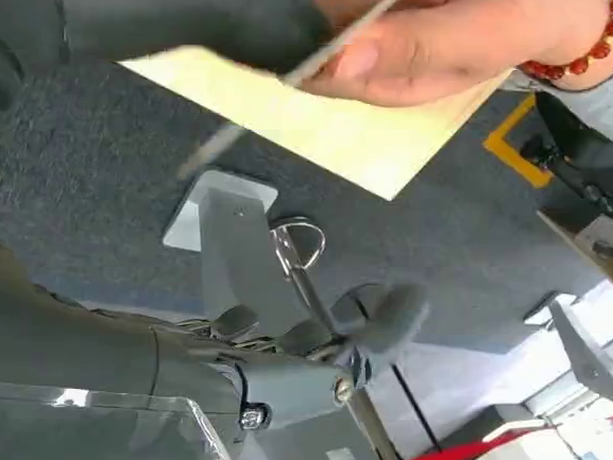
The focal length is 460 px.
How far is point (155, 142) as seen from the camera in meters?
1.28

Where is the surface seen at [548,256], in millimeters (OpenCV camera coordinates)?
(1486, 163, 2853)

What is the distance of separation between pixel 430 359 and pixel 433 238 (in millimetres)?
1444

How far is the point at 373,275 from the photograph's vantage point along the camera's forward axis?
7.325ft

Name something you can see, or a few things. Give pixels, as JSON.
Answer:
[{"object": "card", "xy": [311, 66]}]

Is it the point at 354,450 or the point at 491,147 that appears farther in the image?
the point at 491,147

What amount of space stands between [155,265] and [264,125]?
1281 millimetres

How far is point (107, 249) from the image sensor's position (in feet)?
4.84

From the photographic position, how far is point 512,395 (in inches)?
191.58

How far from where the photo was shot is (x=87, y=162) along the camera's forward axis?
1235 millimetres

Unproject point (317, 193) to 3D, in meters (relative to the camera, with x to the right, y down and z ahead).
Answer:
(0.037, -0.131, 1.676)

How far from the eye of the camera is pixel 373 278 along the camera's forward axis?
2254 mm

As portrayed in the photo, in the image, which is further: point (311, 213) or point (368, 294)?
point (368, 294)

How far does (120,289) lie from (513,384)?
4.22m

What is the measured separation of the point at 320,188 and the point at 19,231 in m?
0.96

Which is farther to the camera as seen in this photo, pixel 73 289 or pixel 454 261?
pixel 454 261

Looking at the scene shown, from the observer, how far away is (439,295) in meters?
2.65

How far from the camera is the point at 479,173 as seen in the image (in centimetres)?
198.9
